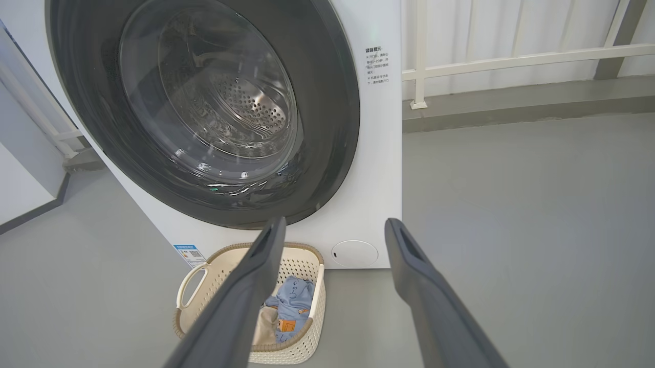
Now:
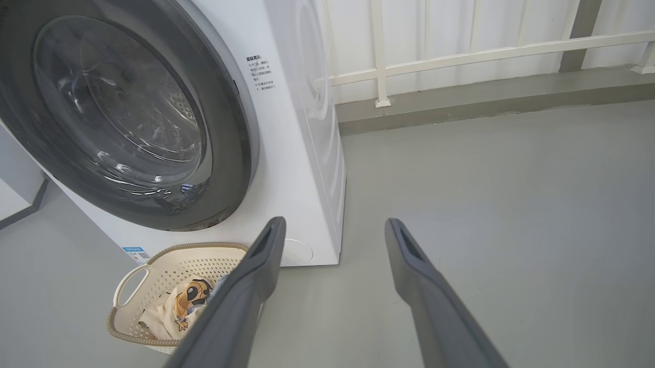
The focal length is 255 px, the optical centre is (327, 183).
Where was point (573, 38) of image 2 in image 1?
[616, 45]
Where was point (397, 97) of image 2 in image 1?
[431, 99]
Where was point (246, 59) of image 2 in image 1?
[365, 50]
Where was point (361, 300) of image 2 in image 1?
hidden
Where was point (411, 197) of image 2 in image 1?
[463, 200]
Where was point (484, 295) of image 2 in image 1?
[561, 300]
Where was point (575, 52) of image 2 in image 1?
[611, 60]
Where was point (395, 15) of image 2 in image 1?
[438, 16]
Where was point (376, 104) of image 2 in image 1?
[412, 106]
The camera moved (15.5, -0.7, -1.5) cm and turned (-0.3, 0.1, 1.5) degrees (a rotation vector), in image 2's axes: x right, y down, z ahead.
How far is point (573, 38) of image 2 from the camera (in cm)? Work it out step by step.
Match in image 1: (616, 45)
Lens distortion: too large to triangulate
Depth by eye ≈ 94.9 cm
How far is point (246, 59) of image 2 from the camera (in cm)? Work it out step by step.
Match in image 1: (365, 50)
Lens distortion: small
Corrected for the turn = (365, 50) rotated by (0.3, -0.1, -1.5) degrees = (361, 47)
Parallax in x = 361 - 246 = 115 px
Pixels from centre = 361 - 327 = 34 px
Depth = (focal length · move right - pixels from centre · move ahead) / parallax = (255 · 15.5 - 34 · (-1.5)) / 115 = (3952.5 - (-51)) / 115 = 4003.5 / 115 = 34.8 cm
